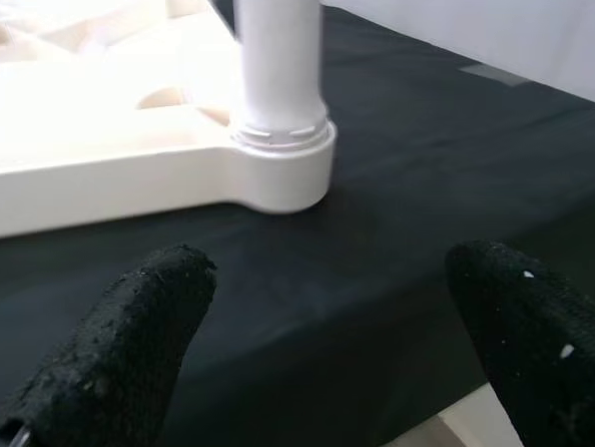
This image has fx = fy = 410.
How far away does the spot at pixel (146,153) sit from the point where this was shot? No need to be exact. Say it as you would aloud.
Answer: one hundred ninety-four millimetres
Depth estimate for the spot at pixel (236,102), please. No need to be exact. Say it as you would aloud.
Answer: two hundred three millimetres
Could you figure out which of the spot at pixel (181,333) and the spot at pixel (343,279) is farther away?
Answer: the spot at pixel (343,279)
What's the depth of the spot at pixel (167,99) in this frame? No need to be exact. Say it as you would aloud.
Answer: two hundred fifty-six millimetres
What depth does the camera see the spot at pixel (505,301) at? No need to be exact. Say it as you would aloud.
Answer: seventy-six millimetres
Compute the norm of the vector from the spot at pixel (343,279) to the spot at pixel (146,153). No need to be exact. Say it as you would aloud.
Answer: one hundred nine millimetres
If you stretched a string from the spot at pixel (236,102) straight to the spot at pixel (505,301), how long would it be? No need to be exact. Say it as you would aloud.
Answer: one hundred sixty-two millimetres
